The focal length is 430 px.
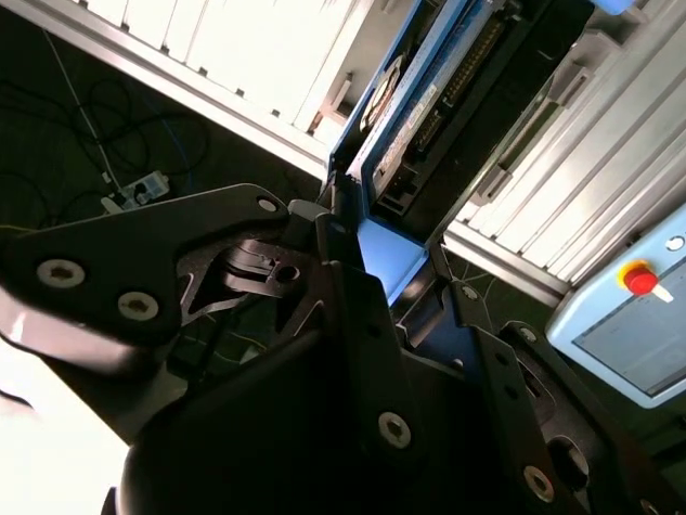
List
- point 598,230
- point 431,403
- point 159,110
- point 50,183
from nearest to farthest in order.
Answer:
point 431,403
point 598,230
point 159,110
point 50,183

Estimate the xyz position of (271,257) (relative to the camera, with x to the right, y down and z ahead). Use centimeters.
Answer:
(-1.8, 0.0, 10.8)

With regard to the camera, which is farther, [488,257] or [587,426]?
[488,257]

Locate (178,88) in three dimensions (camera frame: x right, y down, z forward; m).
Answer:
(-0.164, -0.168, 0.422)

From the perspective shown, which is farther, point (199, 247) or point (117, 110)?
point (117, 110)

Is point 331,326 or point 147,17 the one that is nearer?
point 331,326

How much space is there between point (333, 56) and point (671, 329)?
49.6 centimetres

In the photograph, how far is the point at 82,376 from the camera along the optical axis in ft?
0.213

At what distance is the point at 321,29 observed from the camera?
0.393 m

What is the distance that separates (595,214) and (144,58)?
49.8 cm

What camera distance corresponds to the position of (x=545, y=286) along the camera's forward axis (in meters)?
0.522

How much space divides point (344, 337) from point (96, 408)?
4.1cm

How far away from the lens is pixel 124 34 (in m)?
0.400

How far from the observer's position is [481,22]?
114mm

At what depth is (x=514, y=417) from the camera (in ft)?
0.268

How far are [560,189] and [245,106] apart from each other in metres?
0.343

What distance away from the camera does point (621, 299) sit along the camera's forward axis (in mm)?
483

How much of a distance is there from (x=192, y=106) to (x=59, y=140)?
1.139m

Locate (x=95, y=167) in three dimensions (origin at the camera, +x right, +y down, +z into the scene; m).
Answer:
(-0.773, -0.282, 1.329)

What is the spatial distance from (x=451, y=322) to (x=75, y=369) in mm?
85

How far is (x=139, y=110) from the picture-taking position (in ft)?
4.085

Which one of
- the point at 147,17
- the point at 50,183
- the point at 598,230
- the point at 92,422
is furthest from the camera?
the point at 50,183

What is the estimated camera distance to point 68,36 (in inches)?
15.82
